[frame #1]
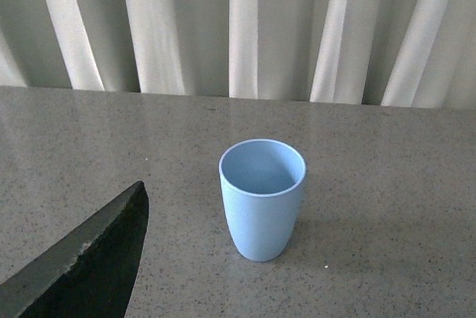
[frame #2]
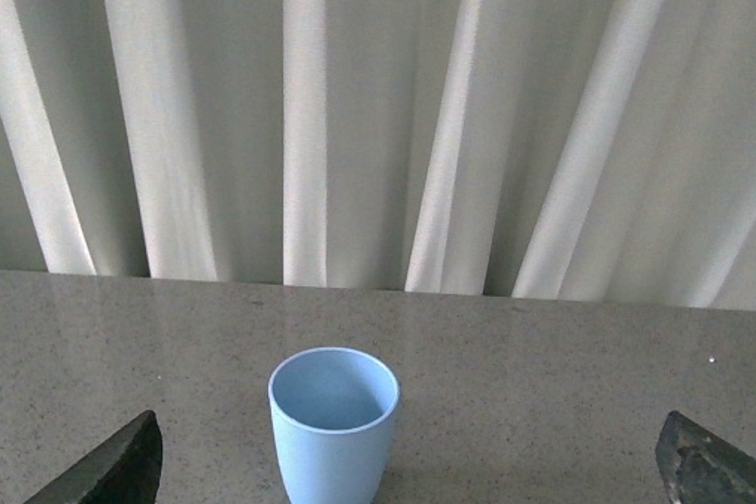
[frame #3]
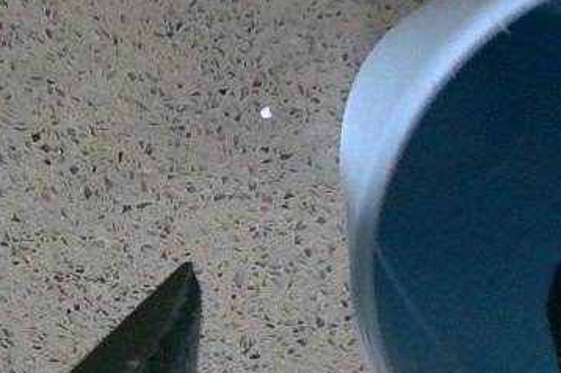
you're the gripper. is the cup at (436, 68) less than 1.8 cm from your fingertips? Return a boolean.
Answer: False
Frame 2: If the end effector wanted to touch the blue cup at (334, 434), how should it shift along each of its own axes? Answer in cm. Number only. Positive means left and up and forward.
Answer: 1.6, -15.4, 17.1
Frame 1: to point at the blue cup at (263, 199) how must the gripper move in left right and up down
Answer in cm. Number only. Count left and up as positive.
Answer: 1.6, -15.6
